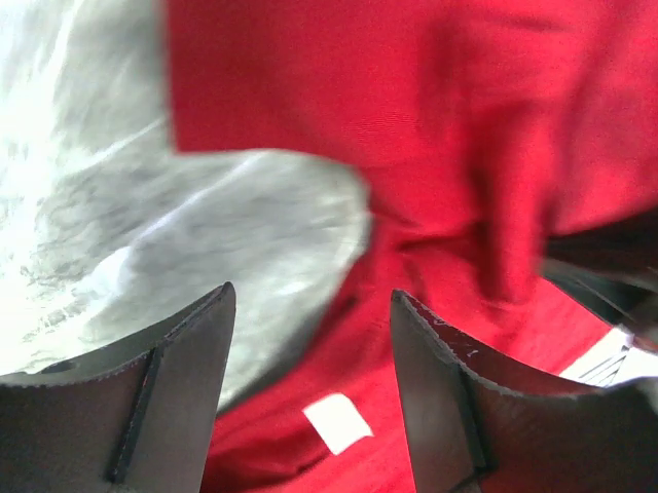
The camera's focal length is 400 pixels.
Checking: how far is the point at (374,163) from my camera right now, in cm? 17.1 cm
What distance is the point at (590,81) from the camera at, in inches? 10.1 in
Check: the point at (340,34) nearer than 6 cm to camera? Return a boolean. false
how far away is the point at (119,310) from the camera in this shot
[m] 0.148 m
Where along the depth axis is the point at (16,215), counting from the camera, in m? 0.118 m
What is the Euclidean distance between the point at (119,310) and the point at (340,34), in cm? 12.7 cm
